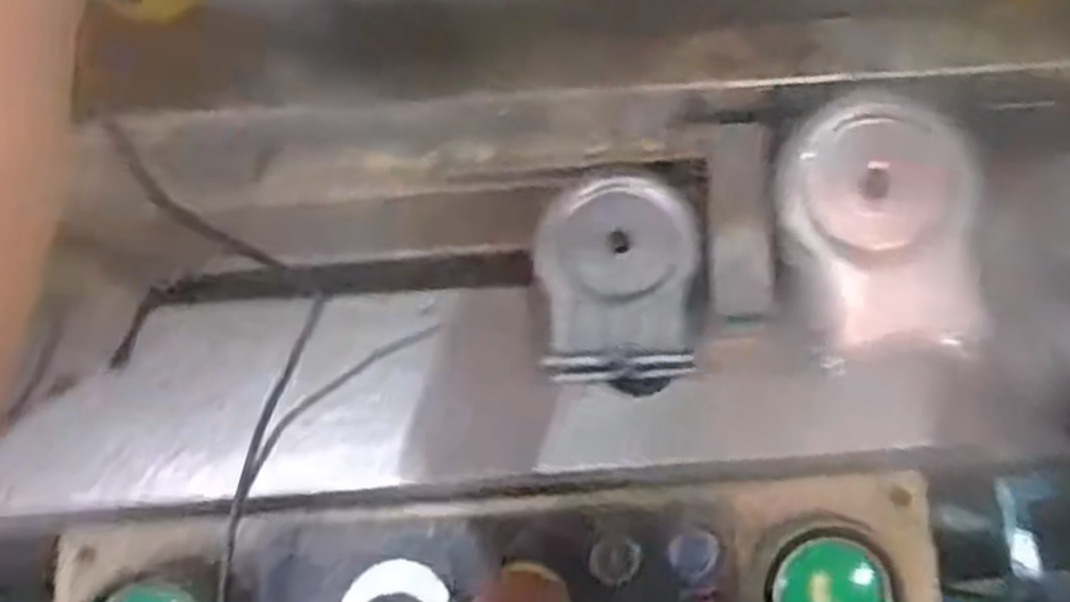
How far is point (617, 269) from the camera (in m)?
0.561
